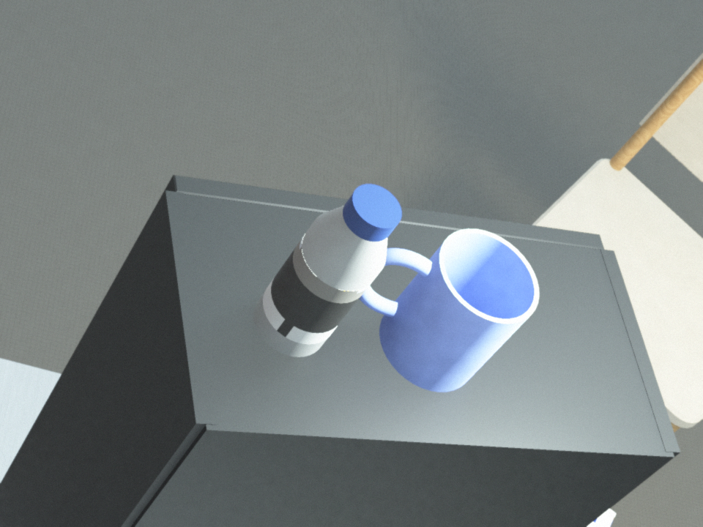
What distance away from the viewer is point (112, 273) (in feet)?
8.890

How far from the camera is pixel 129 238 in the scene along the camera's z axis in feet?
9.101

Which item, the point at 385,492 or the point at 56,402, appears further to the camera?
the point at 56,402

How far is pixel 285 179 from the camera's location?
3.040 metres

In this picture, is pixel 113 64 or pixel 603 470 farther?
pixel 113 64

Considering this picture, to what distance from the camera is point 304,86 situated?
3.230 meters

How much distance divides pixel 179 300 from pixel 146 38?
231.5 centimetres

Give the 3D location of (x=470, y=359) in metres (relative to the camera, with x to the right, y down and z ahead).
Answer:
(0.072, 0.058, 0.882)

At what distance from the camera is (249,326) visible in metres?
0.874

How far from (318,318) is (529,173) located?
102.28 inches

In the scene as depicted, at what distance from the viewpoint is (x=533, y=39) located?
12.142 feet

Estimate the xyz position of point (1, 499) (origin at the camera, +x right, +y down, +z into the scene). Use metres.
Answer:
(-0.283, 0.191, 1.187)

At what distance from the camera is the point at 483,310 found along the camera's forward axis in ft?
3.036

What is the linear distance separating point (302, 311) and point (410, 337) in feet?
0.260

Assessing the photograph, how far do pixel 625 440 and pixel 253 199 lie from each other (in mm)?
288

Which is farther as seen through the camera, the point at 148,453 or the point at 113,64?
the point at 113,64

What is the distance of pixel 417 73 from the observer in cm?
342.3
